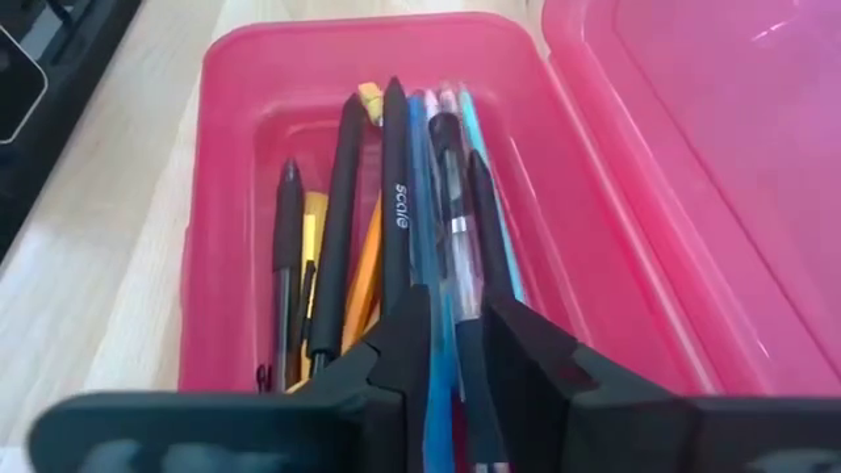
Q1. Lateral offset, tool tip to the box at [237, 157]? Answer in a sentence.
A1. The off-center distance of the box at [237, 157] from the gripper centerline is 8.6 cm to the left.

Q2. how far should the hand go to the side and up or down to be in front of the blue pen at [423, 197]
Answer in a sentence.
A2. Aligning the claw with the blue pen at [423, 197] in the gripper frame takes 0.9 cm to the left and 1.7 cm up.

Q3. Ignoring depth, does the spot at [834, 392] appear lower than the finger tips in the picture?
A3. Yes.

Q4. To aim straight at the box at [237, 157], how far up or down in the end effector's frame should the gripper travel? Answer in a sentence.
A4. Measured in the wrist cam image, the box at [237, 157]'s vertical distance from the end effector's aim line is 2.5 cm up.

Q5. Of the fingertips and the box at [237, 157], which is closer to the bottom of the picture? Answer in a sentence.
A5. The fingertips are closer to the bottom edge than the box at [237, 157].

